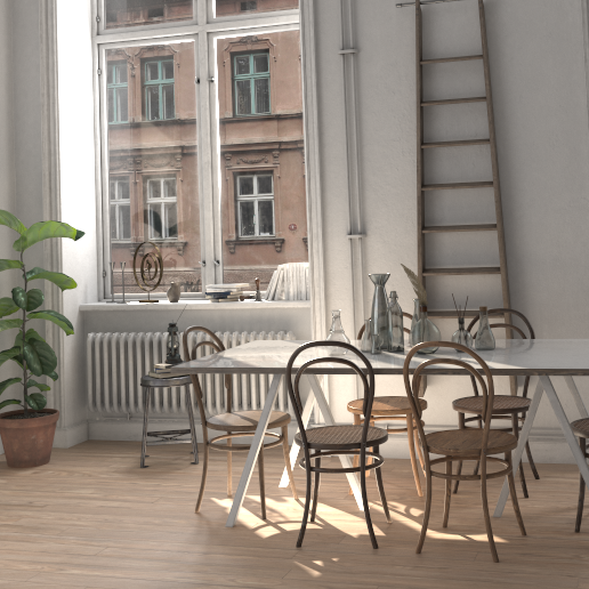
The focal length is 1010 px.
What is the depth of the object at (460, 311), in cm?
499.7
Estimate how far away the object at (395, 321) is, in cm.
510.9
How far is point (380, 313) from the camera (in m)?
5.19
